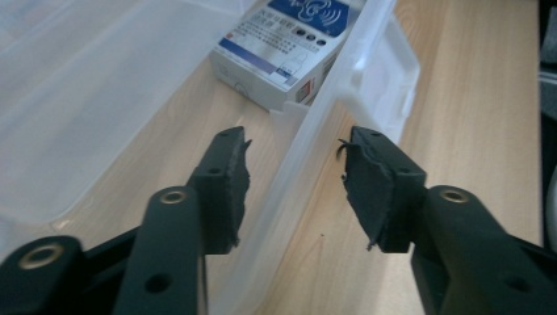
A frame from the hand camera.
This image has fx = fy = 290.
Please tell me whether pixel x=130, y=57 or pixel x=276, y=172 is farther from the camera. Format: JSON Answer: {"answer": "pixel x=130, y=57"}
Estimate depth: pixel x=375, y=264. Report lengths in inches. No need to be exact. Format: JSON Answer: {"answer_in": 7}
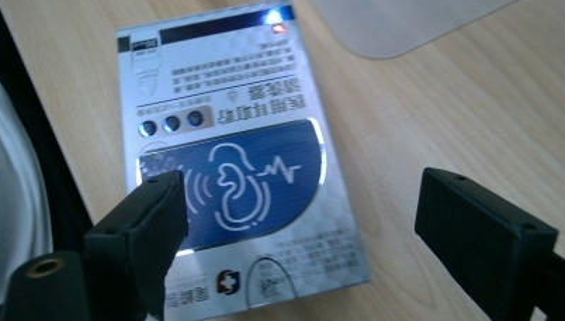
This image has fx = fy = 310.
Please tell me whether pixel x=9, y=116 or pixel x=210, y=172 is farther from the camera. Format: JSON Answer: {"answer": "pixel x=9, y=116"}
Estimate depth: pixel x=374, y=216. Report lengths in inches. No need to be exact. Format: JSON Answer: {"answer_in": 6}
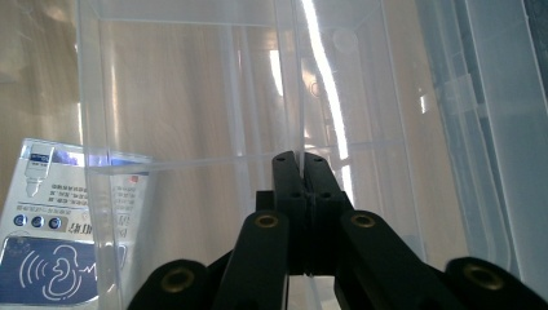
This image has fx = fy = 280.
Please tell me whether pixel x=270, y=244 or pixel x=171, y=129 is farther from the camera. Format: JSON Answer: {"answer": "pixel x=171, y=129"}
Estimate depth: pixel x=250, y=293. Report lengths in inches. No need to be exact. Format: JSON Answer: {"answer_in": 2}
